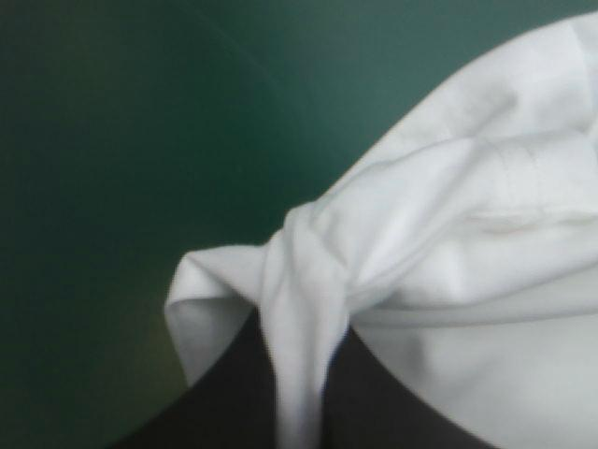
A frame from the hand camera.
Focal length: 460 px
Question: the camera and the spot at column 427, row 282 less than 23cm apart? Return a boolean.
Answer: True

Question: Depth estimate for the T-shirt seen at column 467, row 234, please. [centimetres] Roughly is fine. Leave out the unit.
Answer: 14

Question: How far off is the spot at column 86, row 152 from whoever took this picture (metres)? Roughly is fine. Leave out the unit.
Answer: 0.20

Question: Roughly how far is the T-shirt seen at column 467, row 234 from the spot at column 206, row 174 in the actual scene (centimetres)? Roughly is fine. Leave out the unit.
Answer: 11

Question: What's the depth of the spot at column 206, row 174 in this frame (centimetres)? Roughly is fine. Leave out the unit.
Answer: 19

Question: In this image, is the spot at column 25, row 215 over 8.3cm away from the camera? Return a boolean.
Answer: True

